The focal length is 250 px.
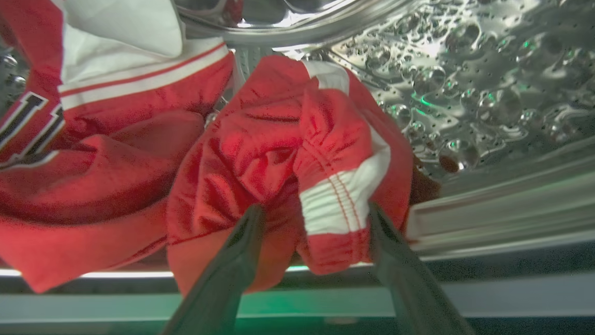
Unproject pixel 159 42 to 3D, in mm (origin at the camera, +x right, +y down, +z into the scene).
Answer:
(-104, -94, 197)

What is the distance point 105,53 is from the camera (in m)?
0.181

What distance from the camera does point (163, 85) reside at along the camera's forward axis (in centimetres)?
19.9

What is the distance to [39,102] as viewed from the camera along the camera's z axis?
0.180 meters

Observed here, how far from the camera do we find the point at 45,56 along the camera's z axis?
0.194 metres

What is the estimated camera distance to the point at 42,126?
178mm

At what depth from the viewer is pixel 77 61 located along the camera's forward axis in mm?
176

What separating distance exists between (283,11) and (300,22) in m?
0.020

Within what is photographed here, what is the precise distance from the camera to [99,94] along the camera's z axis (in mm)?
185

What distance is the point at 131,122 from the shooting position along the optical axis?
193 mm

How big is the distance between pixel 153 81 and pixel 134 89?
1.4 centimetres

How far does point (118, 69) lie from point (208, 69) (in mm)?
63

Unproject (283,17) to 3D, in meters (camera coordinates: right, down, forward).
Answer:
(-0.014, -0.158, 0.274)
